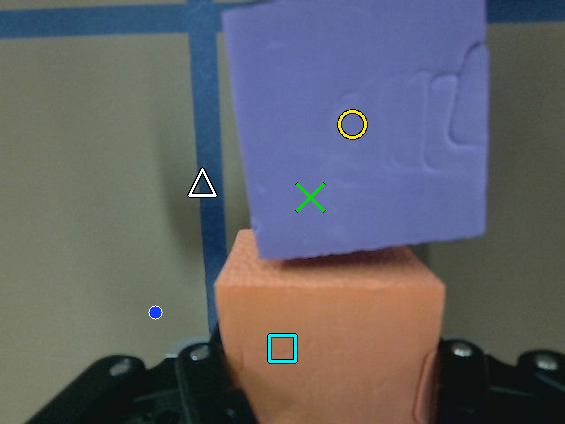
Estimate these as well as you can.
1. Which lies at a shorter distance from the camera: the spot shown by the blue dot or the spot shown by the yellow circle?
spot shown by the yellow circle
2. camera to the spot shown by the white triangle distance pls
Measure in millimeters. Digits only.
164
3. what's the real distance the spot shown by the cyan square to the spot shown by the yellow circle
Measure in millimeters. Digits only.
61
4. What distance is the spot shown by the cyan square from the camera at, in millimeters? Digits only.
111
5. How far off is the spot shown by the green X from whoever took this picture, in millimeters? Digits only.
100
